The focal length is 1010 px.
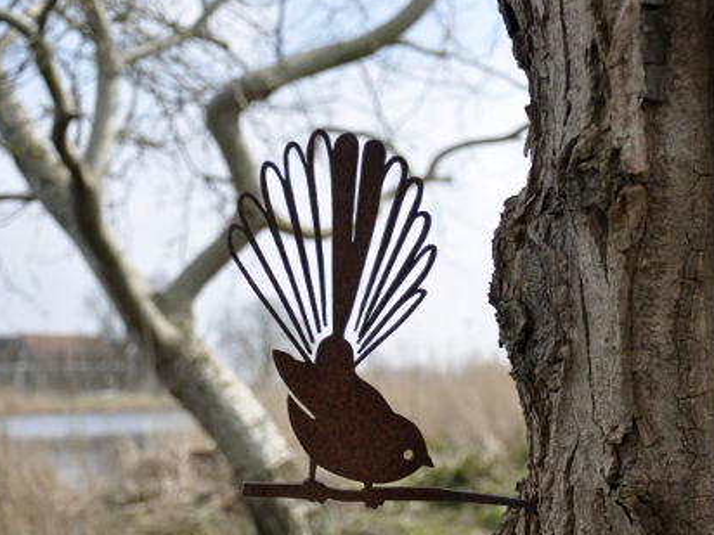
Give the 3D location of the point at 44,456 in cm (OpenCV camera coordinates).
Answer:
(-194, 118, 633)

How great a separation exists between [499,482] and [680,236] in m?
7.77

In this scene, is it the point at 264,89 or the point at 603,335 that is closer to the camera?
the point at 603,335

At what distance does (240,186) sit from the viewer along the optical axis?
6.71m

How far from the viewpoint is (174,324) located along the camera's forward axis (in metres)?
6.68

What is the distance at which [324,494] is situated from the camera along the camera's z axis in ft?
5.55

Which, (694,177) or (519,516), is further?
(519,516)

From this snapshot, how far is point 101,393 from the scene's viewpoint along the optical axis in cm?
715

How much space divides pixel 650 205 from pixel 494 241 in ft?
0.93

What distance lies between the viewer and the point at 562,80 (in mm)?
1406

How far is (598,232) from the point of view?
1355 mm

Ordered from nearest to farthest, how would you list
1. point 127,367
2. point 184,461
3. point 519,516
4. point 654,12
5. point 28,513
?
point 654,12, point 519,516, point 28,513, point 127,367, point 184,461

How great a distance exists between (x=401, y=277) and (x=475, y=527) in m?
6.43

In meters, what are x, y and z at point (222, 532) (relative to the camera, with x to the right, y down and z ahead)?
(-0.96, 1.90, 7.21)

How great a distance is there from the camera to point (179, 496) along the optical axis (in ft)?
26.0

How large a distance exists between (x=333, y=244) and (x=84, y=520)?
4.88m

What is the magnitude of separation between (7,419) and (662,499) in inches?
211

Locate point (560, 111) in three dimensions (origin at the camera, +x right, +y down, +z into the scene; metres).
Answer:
(0.29, -0.22, 1.41)

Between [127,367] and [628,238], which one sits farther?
[127,367]

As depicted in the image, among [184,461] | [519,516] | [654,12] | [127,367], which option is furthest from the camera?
[184,461]

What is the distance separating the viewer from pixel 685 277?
1.33 meters

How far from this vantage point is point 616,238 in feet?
4.38

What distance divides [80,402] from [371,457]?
5400mm
